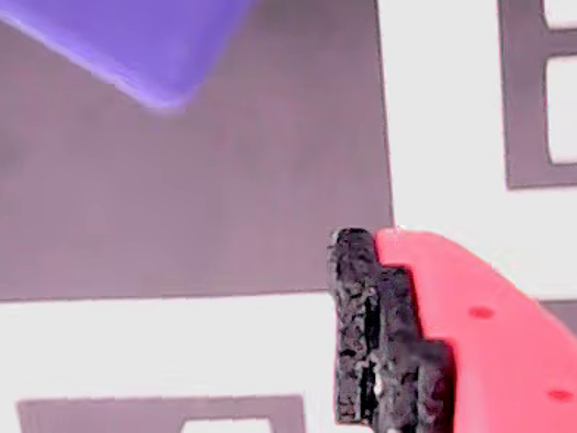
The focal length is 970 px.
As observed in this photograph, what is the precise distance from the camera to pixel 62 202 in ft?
0.758

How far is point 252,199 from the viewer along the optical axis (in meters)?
0.225

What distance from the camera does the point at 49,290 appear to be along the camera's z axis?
23.8 cm

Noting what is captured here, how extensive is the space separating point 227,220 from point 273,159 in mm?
18

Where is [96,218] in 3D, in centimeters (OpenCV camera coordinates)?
(-4.6, 0.1, 23.1)

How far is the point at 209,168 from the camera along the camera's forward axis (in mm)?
224

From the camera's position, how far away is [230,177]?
0.224 metres

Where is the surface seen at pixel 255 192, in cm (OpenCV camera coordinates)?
(-0.8, -0.6, 22.5)

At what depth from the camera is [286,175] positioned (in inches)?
8.77

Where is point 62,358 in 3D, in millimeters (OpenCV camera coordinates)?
(-57, 35, 241)

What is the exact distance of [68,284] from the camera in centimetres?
23.6

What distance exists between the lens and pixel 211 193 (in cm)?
22.6

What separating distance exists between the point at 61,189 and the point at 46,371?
0.157 feet

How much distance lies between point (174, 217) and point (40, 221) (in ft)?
0.109

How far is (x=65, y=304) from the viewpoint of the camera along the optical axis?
23.7 cm

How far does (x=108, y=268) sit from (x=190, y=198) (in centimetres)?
2.8
